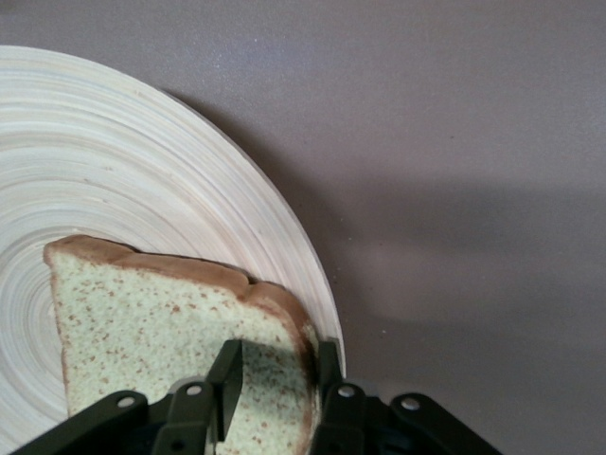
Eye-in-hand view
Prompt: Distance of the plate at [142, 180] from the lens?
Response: 16.8 centimeters

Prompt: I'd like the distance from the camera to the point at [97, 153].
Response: 16.7 centimeters

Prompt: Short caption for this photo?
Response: Gripper reaching for sliced bread

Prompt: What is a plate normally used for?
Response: It is used for holding and serving food.

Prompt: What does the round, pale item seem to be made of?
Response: Wood or bamboo

